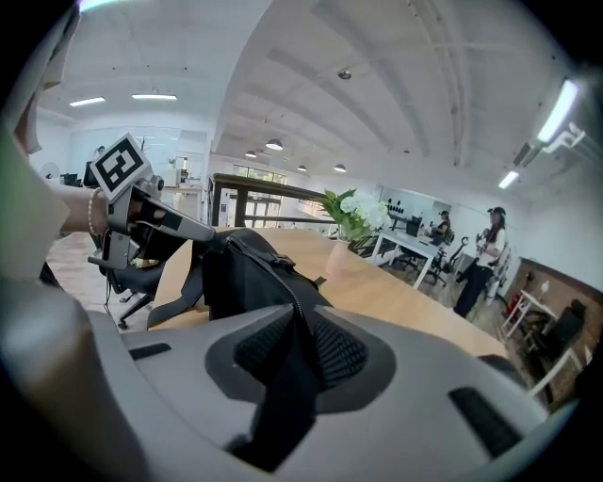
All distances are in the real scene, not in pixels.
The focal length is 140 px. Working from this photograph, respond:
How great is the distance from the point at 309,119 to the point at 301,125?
0.394m

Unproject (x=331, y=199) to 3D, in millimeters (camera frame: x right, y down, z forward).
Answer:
(91, -122, 446)

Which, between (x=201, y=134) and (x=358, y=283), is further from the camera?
(x=201, y=134)

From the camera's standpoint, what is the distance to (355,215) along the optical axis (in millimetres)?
362

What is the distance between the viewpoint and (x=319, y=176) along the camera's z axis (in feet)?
19.595

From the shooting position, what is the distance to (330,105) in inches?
120.55

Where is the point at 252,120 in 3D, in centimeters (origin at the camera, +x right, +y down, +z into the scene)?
(-165.1, -384.1, 378.9)

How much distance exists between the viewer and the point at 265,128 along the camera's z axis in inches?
164.66

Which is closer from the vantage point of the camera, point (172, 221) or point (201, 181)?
point (172, 221)

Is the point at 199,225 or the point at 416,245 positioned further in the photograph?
the point at 416,245

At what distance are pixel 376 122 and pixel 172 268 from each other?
5198mm

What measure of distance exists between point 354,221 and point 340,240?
0.301 ft

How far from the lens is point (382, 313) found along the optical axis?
334 millimetres

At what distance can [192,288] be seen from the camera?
0.228 metres

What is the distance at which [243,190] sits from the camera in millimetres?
778

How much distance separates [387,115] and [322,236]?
4.268 meters

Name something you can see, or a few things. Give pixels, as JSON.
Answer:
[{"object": "zipper", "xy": [282, 281]}]

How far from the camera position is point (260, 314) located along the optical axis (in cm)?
8.4
